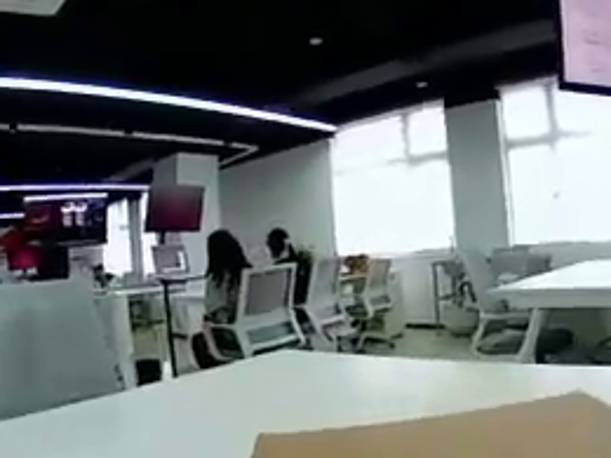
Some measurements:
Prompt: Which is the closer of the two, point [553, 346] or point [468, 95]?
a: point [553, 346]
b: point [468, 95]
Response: a: point [553, 346]

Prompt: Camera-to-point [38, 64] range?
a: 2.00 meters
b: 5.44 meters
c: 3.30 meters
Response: c: 3.30 meters

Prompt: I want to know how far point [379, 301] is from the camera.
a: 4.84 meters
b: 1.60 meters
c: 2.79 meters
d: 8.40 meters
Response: a: 4.84 meters

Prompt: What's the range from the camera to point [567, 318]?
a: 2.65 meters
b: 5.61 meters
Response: a: 2.65 meters

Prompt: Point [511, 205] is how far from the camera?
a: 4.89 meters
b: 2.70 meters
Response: a: 4.89 meters

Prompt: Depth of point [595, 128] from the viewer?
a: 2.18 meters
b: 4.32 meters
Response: b: 4.32 meters

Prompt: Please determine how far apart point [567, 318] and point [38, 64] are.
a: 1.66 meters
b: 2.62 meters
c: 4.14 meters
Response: c: 4.14 meters

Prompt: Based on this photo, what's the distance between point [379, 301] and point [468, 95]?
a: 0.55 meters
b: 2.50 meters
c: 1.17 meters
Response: b: 2.50 meters

